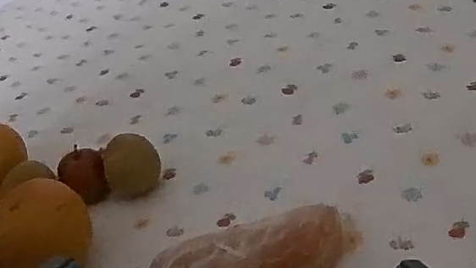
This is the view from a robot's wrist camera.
A gripper closing on the round brown fruit at (130, 158) needs an opening of about 2.4 cm.
In this photo, of the round brown fruit at (130, 158) and the small orange fruit at (40, 223), the more distant one is the round brown fruit.
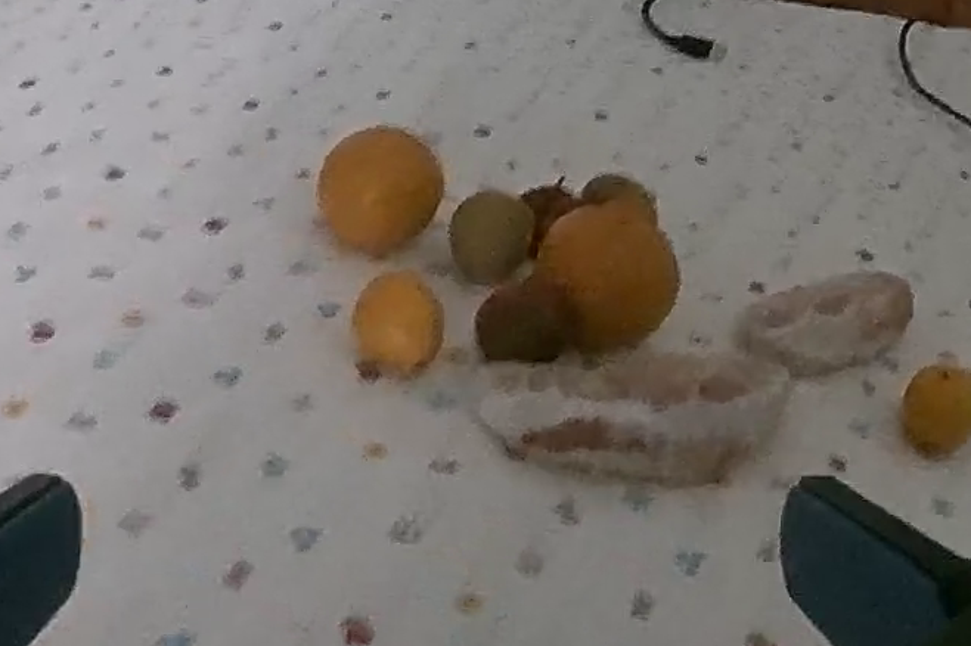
A gripper closing on the small orange fruit at (377, 189) needs an opening of about 3.6 cm.
